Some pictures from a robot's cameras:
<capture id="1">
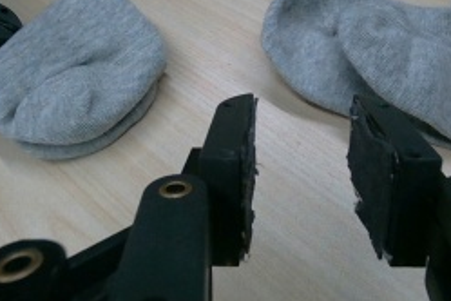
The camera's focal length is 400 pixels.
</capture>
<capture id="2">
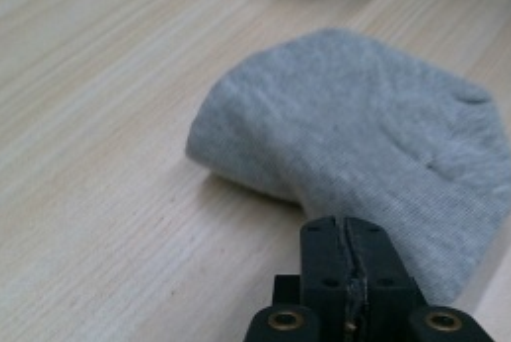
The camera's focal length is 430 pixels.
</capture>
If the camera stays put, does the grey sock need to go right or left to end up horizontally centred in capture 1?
right
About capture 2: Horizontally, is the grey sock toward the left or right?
right
